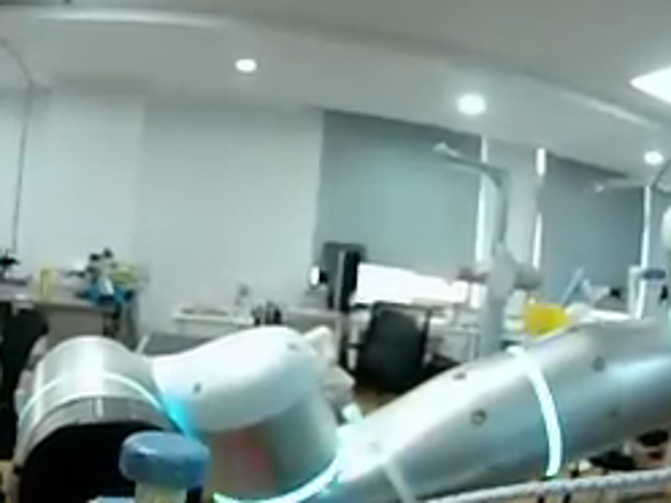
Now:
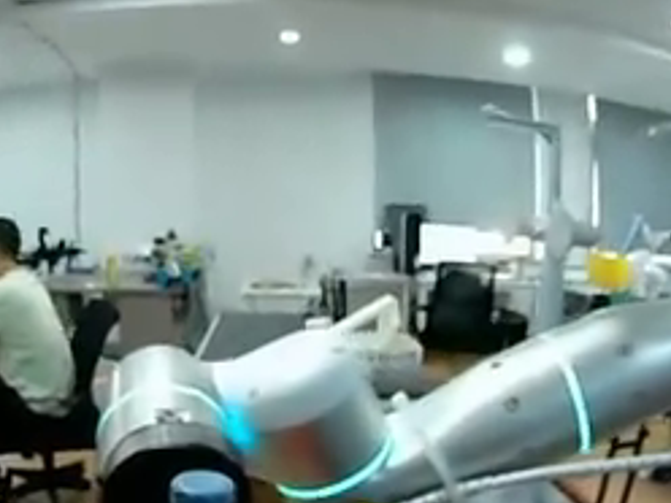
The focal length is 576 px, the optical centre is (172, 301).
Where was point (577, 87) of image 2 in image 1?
[528, 140]
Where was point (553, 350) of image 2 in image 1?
[522, 362]
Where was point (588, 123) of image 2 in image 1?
[536, 175]
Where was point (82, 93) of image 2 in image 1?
[34, 102]
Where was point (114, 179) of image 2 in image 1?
[56, 193]
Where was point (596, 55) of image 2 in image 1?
[550, 109]
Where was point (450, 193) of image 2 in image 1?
[389, 236]
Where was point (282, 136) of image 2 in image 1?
[228, 165]
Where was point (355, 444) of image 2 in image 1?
[305, 454]
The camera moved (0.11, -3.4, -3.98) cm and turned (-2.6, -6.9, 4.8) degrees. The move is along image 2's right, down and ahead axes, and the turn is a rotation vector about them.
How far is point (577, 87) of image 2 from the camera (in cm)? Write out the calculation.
Same point in image 1: (528, 140)
Lens distortion: too large to triangulate
Depth by eye ≈ 419.3 cm
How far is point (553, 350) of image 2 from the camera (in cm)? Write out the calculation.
Same point in image 1: (522, 362)
Lens distortion: too large to triangulate
Depth by eye ≈ 35.6 cm
